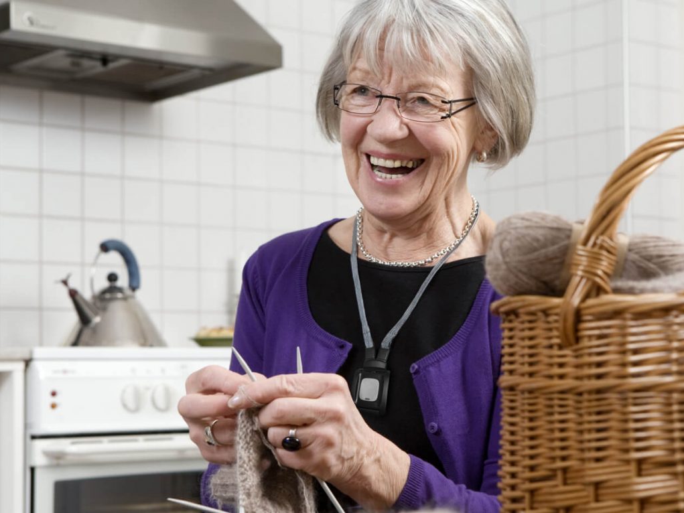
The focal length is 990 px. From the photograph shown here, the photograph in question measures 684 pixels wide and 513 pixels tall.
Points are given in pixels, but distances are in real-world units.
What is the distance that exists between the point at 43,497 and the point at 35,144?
107 centimetres

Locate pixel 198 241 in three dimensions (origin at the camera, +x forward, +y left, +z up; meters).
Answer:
(3.17, 0.46, 0.05)

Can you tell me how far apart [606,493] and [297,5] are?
3.02m

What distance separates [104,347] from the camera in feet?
8.05

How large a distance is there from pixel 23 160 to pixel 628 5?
179 cm

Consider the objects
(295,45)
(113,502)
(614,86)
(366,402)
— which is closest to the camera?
(366,402)

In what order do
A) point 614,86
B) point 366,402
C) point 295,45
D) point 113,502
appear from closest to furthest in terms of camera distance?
point 366,402
point 113,502
point 614,86
point 295,45

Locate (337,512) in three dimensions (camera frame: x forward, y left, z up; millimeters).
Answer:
(866, 4, -225)

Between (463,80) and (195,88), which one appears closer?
(463,80)

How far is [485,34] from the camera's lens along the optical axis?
1.20 meters

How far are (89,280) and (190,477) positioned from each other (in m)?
0.75

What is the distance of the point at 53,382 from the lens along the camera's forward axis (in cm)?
232

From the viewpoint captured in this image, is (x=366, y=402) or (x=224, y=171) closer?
(x=366, y=402)

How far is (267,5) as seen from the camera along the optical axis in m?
3.34

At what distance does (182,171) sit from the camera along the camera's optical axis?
315 centimetres

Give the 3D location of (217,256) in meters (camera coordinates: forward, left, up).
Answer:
(3.20, 0.41, 0.00)

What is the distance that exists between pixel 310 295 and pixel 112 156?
186 centimetres

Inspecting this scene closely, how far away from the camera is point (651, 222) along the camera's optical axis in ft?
9.14

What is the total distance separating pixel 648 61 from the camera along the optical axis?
111 inches

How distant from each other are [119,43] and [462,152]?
5.04 ft

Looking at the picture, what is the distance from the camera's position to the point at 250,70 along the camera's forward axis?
2863mm

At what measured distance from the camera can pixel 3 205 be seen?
9.23 ft
